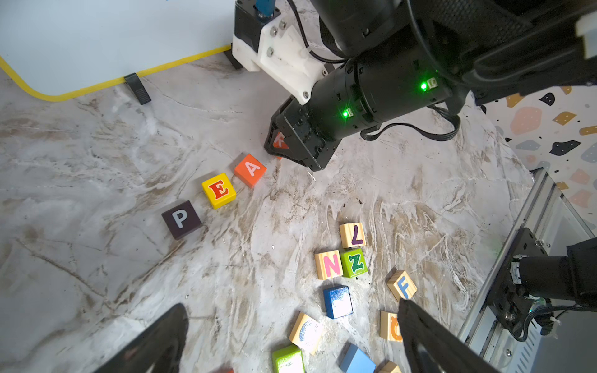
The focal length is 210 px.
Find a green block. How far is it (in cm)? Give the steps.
Pixel: (351, 258)
Edge pixels: (341, 266), (365, 260)
Span in pixels = √((365 − 341)² + (266 − 260)²) = 25 px
Actual span ≈ 3.3 cm
Depth = focal length × actual span / span in pixels = 210 × 3.3 / 25 = 27.7 cm
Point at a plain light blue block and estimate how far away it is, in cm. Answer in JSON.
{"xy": [355, 358], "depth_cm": 24.1}
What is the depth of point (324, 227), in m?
0.290
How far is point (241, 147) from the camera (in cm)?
28.4
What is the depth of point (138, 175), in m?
0.236
